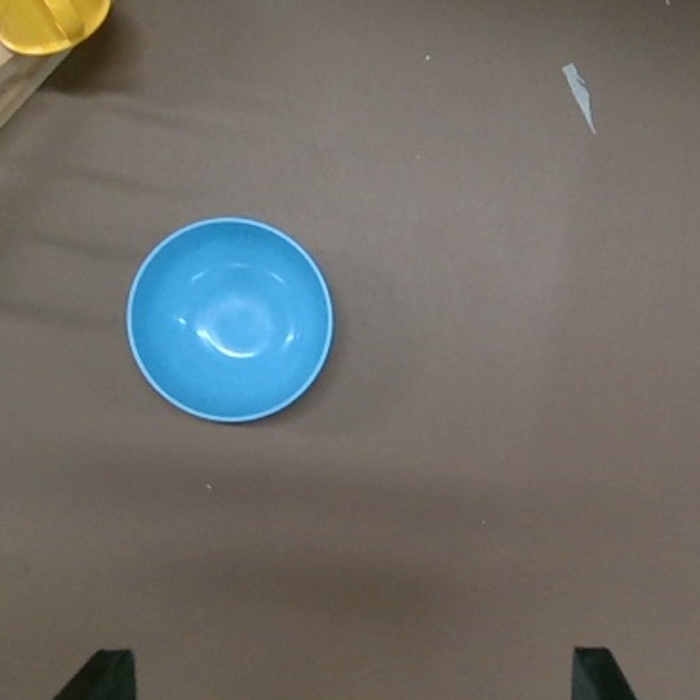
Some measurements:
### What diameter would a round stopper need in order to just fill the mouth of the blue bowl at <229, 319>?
4.7 in

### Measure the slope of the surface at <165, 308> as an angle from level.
46°

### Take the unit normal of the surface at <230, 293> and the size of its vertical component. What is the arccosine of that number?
13°

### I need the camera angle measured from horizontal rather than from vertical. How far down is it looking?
89°

